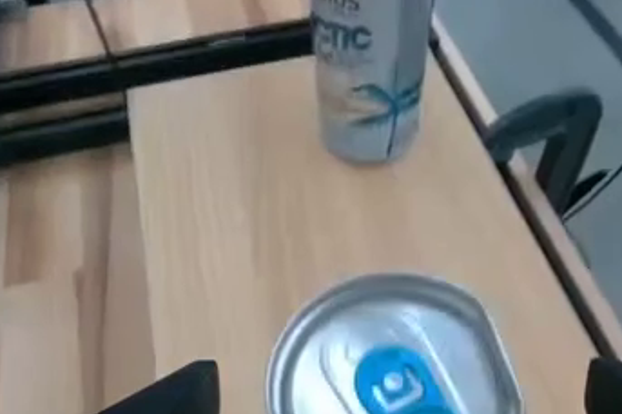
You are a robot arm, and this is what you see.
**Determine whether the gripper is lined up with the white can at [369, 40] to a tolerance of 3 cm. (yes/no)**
No

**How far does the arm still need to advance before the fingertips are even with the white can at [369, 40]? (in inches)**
7.3 in

